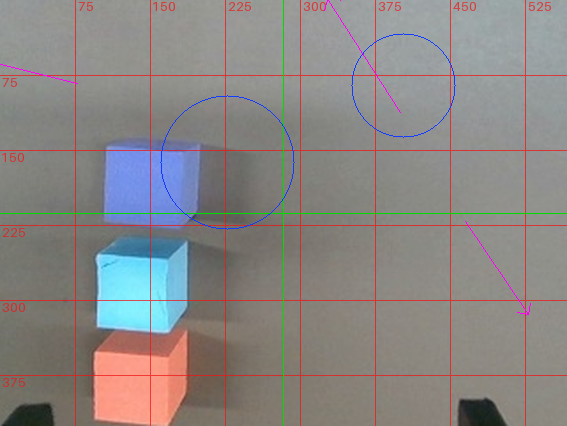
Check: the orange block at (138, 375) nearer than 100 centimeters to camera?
yes
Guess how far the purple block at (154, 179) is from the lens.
It's 51.8 centimeters away.
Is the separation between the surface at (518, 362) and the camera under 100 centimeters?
yes
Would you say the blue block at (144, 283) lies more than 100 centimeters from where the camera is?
no
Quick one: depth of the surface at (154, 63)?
Roughly 55.8 centimeters from the viewpoint.
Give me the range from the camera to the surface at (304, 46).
Roughly 54.0 centimeters.
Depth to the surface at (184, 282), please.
Its depth is about 59.0 centimeters.
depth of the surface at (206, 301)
That's 60.3 centimeters.
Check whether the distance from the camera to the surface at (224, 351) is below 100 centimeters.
yes
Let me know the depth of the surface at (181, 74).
Roughly 55.8 centimeters from the viewpoint.
